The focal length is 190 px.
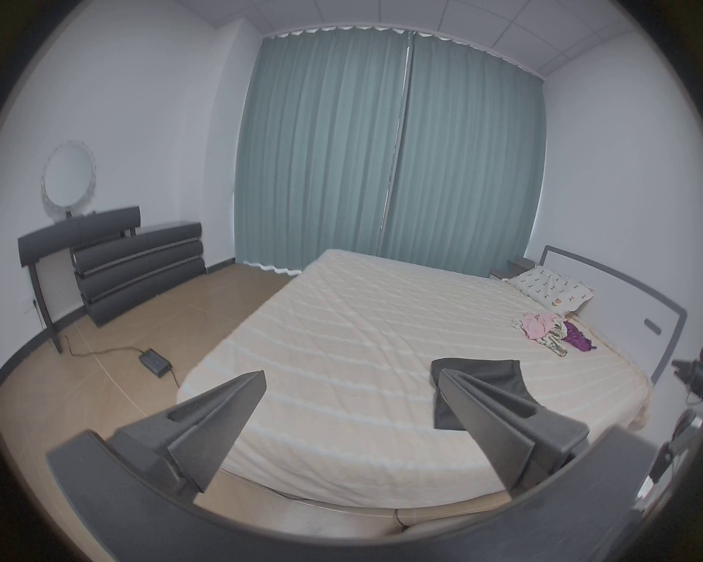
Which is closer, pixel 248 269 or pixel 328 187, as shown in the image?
pixel 328 187

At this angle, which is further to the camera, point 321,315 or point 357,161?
point 357,161

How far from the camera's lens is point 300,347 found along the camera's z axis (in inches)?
18.87

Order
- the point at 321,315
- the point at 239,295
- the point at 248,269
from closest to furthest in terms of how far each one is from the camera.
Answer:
the point at 321,315 → the point at 239,295 → the point at 248,269

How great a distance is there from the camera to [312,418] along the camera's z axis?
0.30 metres

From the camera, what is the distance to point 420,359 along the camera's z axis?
0.49 meters

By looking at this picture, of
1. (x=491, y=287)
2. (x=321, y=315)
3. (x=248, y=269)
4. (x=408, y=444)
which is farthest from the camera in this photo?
(x=248, y=269)

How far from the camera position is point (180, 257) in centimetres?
136.2

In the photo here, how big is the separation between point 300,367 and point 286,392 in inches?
3.11

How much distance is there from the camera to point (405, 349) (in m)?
0.52

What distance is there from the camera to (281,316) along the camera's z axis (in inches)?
22.99

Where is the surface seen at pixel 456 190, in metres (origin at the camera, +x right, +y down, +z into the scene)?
(1.012, -0.866, 1.562)

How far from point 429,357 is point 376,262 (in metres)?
0.97

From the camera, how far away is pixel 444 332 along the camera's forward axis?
63.7 cm

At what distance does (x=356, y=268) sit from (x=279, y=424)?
979 millimetres

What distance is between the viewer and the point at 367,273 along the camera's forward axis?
1126mm

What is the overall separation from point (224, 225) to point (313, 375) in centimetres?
211.6

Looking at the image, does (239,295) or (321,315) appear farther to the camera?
(239,295)

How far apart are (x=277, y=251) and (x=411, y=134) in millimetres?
1822

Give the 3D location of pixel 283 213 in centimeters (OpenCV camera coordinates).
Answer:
(-69.6, -71.6, 188.2)

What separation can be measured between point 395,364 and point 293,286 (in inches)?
20.60

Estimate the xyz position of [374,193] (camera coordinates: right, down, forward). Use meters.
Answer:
(0.234, -0.835, 1.693)

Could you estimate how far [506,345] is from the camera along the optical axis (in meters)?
0.58
